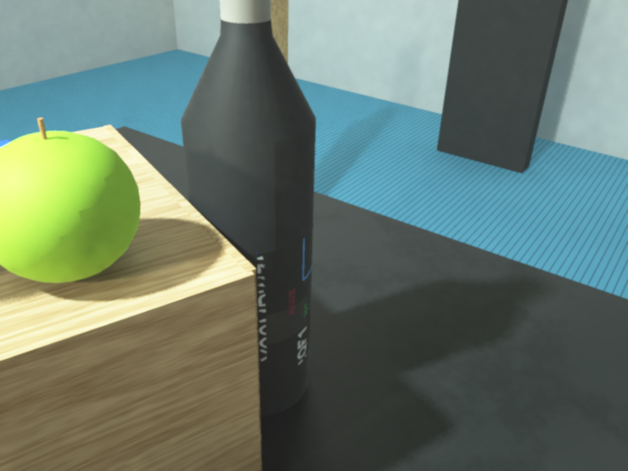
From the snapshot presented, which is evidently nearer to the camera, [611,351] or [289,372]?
[289,372]

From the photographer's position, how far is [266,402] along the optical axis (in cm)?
46.0

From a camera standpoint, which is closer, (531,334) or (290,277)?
(290,277)

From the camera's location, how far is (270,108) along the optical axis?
0.350 metres

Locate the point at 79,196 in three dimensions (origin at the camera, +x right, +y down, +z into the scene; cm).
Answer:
(-10.7, -1.8, 26.8)

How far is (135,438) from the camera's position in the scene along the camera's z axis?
0.322 meters

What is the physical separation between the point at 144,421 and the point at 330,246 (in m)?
0.397

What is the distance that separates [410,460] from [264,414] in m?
0.118

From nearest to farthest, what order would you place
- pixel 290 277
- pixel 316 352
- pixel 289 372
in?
pixel 290 277 → pixel 289 372 → pixel 316 352

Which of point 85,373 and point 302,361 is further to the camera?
point 302,361

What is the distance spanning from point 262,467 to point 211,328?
0.534ft

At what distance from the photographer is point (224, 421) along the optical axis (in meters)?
0.357

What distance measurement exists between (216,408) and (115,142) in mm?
237

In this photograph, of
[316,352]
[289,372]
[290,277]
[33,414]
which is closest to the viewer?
[33,414]

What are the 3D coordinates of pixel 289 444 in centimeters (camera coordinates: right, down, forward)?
(-1.9, 15.9, 44.5)

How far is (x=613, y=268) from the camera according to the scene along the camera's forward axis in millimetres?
2179

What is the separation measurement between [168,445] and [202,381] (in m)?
0.045

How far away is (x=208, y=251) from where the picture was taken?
1.099 feet

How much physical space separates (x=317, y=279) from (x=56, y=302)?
14.36 inches

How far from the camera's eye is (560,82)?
10.242 ft

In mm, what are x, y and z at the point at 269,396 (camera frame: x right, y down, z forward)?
(-35, 126, 458)

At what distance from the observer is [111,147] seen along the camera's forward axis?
18.14 inches

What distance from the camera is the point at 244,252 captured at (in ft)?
1.268
